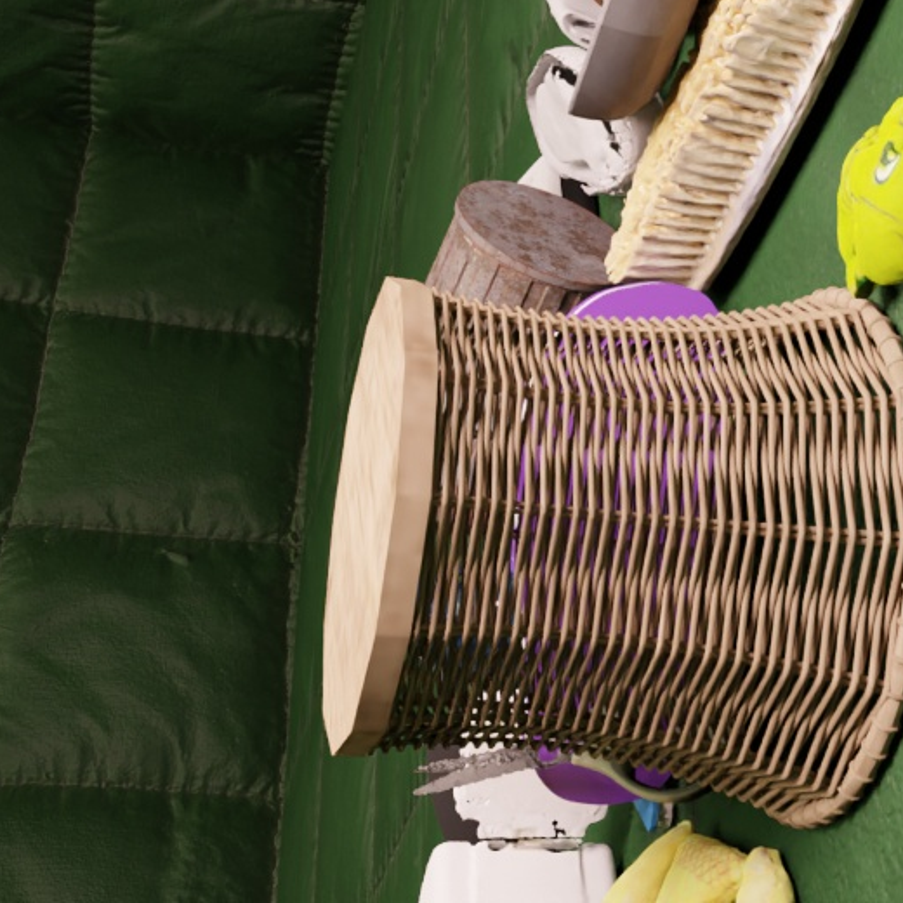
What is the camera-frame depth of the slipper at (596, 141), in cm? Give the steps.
Edge pixels: (525, 89), (647, 141)
Physical span across the line of sight ≈ 8.3 cm
Span in the image = √((647 − 525)² + (141 − 89)²) = 133 px
Focal length ≈ 1590 px
Depth = focal length × physical span ÷ span in the image = 1590 × 8.3 ÷ 133 = 99.2 cm
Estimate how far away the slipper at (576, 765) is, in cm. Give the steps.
Edge pixels: (635, 280), (615, 803)
Physical span across the line of sight ≈ 27.8 cm
Span in the image = √((635 − 615)² + (803 − 280)²) = 523 px
Depth = focal length × physical span ÷ span in the image = 1590 × 27.8 ÷ 523 = 84.5 cm
